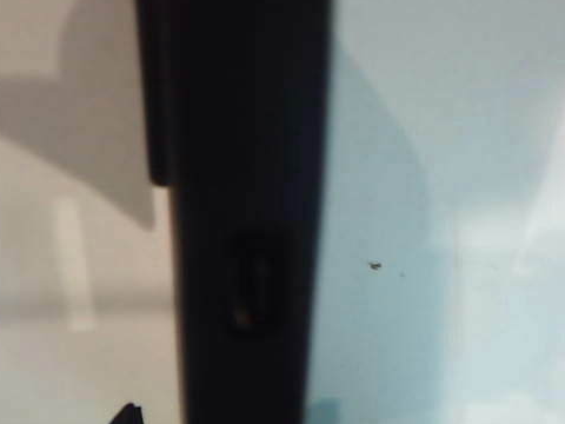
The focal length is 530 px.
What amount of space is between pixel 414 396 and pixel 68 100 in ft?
0.398

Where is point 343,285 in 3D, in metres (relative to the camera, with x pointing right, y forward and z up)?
(0.015, 0.137, -0.019)

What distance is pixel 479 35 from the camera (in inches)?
4.30

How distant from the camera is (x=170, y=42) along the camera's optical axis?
0.108 m

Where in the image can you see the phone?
(234, 172)

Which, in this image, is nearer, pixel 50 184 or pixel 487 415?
pixel 50 184

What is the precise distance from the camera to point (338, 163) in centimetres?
12.1

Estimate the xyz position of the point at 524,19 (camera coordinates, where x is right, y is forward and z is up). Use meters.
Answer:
(0.047, 0.108, 0.037)

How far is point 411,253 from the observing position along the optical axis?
13.3 cm

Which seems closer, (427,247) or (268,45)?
(268,45)

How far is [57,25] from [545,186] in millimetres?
111

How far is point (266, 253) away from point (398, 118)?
4.4cm

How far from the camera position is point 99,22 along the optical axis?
107 mm

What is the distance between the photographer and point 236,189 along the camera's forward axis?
123 millimetres

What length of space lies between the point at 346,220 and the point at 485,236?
3.3 centimetres

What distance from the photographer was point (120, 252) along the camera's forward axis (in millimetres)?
132

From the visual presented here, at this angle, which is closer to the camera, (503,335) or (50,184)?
(50,184)

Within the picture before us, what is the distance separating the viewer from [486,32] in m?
0.109
